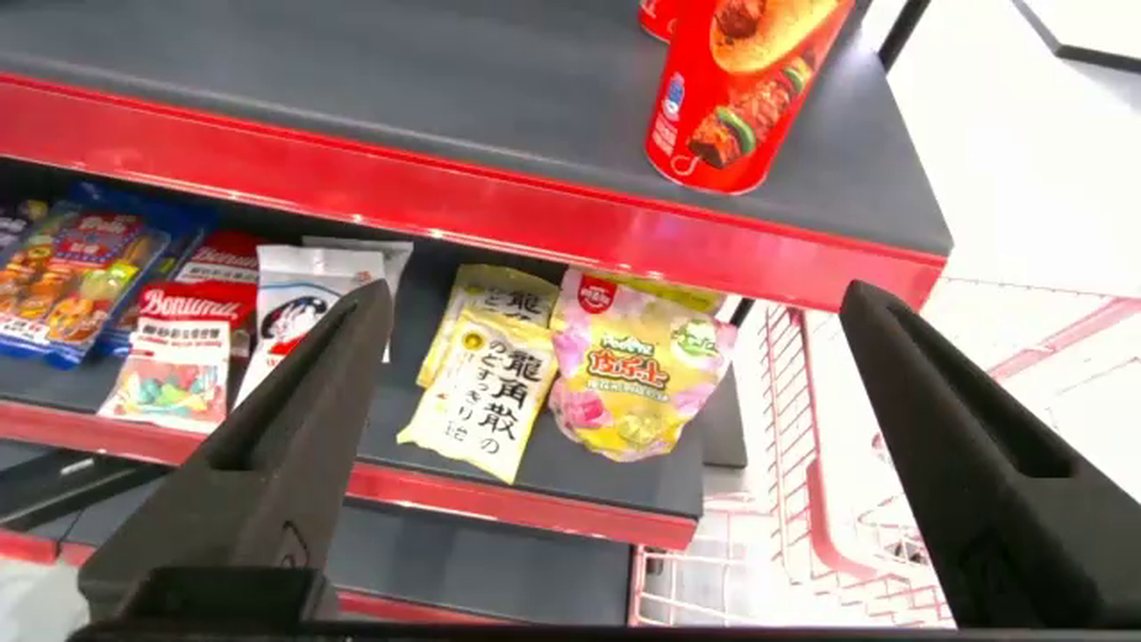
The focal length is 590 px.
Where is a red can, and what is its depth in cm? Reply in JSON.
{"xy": [751, 45], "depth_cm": 22.8}
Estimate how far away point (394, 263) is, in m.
0.739
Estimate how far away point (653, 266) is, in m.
0.300
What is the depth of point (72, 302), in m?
0.643
